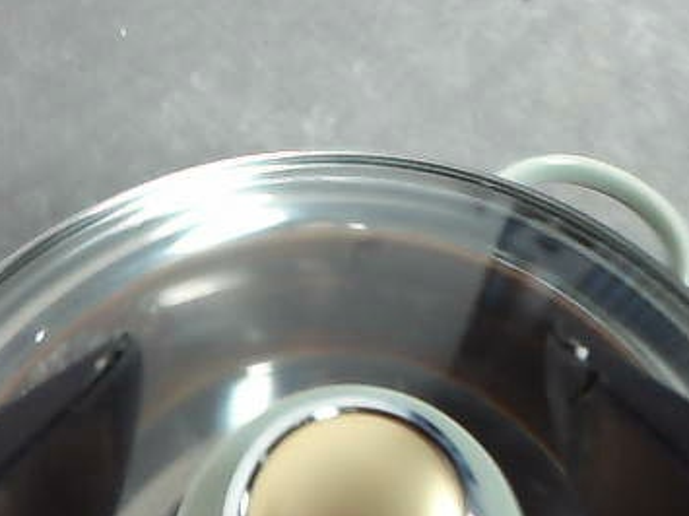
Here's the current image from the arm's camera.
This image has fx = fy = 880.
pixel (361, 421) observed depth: 17.0 centimeters.
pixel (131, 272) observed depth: 25.1 centimeters.
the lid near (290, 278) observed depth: 26.9 centimeters.
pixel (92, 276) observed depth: 24.6 centimeters.
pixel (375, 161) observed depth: 26.6 centimeters.
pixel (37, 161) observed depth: 42.7 centimeters.
